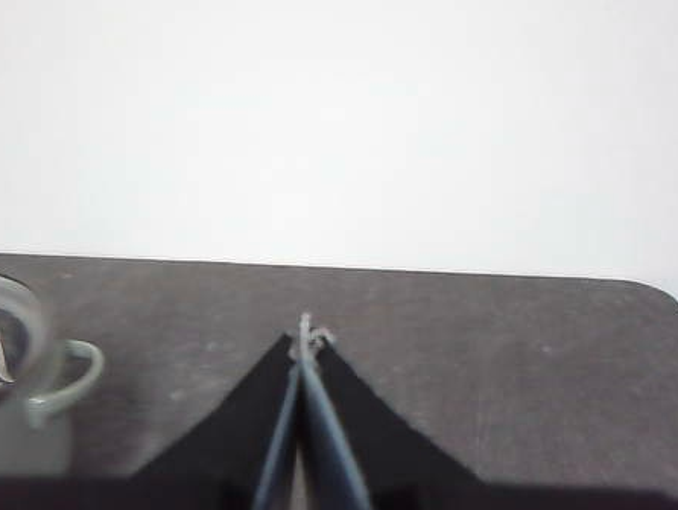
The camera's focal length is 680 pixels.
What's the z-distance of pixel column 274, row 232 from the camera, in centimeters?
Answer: Approximately 87.2 centimeters
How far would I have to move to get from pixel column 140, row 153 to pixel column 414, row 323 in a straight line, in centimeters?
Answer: Approximately 38.7 centimeters
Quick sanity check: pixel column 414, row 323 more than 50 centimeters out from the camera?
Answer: Yep
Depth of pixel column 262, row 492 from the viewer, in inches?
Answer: Approximately 3.3 inches
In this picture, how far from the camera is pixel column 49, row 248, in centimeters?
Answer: Approximately 89.0 centimeters
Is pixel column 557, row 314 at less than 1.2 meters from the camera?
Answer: Yep
